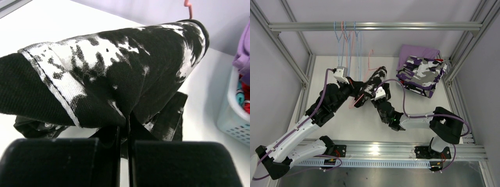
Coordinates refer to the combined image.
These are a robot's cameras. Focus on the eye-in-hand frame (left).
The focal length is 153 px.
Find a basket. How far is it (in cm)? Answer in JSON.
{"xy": [234, 113], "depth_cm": 27.0}
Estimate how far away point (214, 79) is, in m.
0.441
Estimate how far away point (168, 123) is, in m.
0.308
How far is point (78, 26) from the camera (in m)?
0.509
